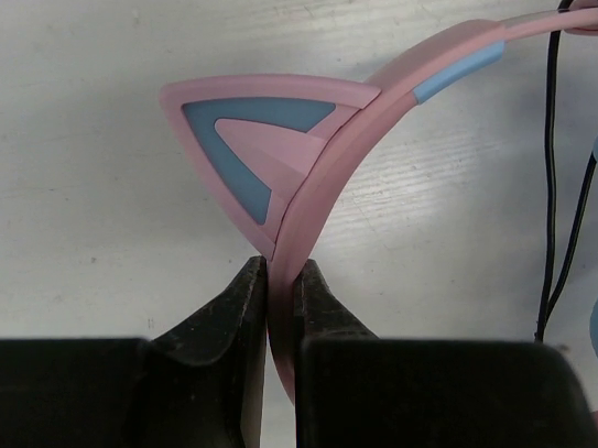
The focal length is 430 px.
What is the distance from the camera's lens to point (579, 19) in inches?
4.08

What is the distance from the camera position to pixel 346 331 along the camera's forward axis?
8.3cm

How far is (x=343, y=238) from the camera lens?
21.9 centimetres

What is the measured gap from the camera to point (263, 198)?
4.51 inches

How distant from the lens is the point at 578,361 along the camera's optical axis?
0.251 metres

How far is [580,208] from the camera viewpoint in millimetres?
217

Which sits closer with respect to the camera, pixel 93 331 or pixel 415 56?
pixel 415 56

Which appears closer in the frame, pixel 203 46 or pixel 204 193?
pixel 203 46

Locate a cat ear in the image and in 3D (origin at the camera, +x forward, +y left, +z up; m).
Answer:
(248, 150), at (0.109, 0.013, 0.019)

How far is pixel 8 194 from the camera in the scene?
0.206 m

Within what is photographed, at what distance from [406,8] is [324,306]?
0.474ft

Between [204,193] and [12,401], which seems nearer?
[12,401]

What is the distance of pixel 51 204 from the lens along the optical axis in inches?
8.19

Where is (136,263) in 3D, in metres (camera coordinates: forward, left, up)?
(0.221, 0.083, -0.020)

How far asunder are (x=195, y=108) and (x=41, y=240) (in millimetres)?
156

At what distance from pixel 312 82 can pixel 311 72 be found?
0.096m

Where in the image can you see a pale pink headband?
[397, 84]

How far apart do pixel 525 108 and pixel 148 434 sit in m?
0.212

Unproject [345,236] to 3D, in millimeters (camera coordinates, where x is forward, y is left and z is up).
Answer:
(219, -23, -6)
